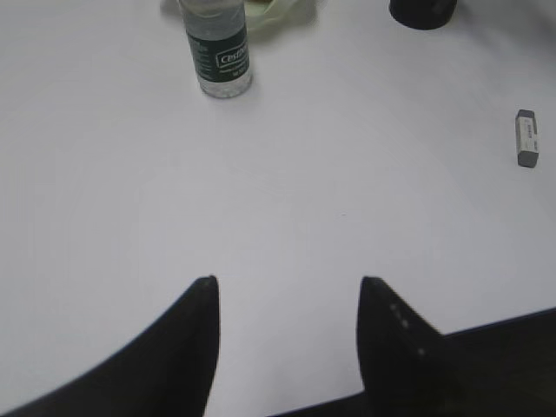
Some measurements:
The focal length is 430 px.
Can you tell how far the loose eraser is from the camera? Tell me briefly.
=> It's 41.8 cm away.
the loose eraser how wide
Tell me briefly.
=> Somewhere near 2.0 cm.
What's the straight distance from the loose eraser @ (527, 138) over to the bottle @ (219, 52)? Tell me briefly.
=> About 30.9 cm.
The bottle — depth? Tell me briefly.
=> Its depth is about 41.1 cm.
